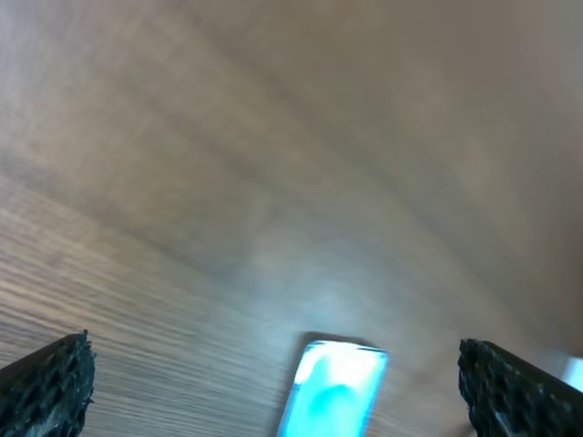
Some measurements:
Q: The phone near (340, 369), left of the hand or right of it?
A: right
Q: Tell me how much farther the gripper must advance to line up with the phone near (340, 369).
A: 110 millimetres
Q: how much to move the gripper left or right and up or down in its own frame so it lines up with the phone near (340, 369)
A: right 36 millimetres / down 121 millimetres
